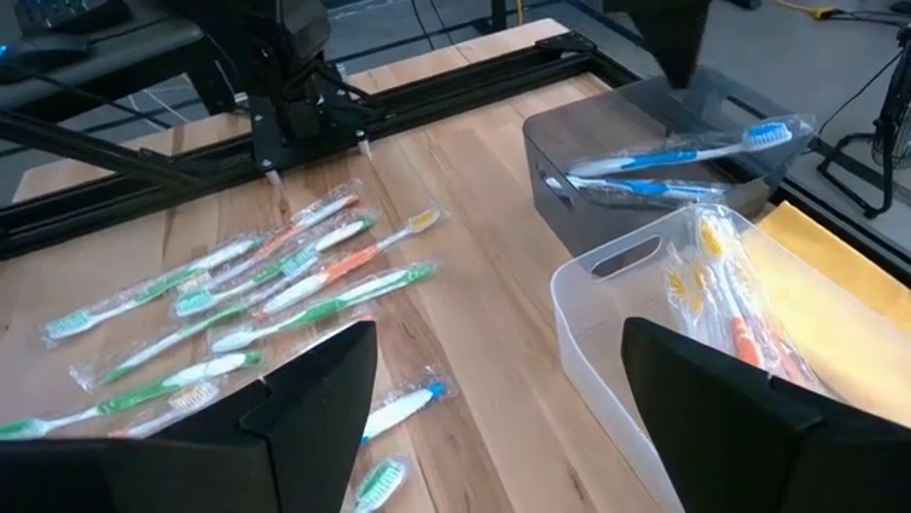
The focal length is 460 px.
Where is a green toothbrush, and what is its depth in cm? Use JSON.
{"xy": [396, 278], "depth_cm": 39.1}
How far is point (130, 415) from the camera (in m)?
0.34
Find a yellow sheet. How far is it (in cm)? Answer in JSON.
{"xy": [856, 346], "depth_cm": 30.5}
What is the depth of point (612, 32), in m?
2.63
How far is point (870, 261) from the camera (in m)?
0.33
